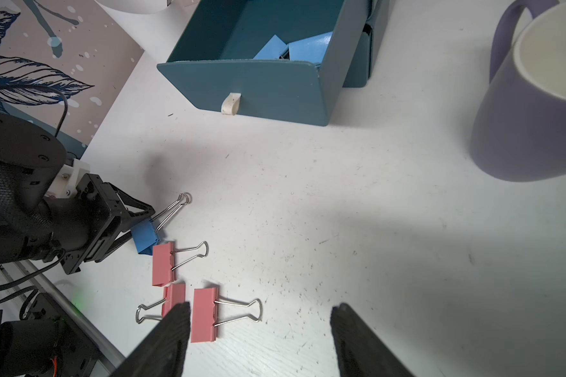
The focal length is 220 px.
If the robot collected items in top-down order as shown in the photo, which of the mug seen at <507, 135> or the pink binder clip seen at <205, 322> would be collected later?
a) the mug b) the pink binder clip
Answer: b
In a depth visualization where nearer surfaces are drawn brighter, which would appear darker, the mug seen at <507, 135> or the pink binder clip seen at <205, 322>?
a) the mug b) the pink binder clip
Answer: b
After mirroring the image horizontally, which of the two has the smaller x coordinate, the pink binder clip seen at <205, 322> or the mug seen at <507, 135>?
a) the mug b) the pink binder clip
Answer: a
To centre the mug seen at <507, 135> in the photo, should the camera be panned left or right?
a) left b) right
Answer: b
